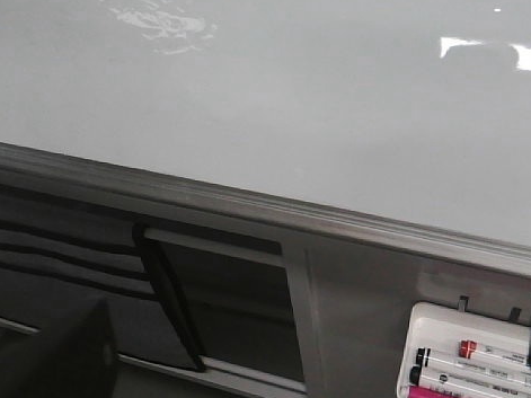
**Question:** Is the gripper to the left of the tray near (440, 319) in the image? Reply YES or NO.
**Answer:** YES.

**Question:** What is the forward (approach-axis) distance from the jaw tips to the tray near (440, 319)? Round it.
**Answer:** 11 in.

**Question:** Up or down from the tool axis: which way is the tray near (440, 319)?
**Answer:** Down.

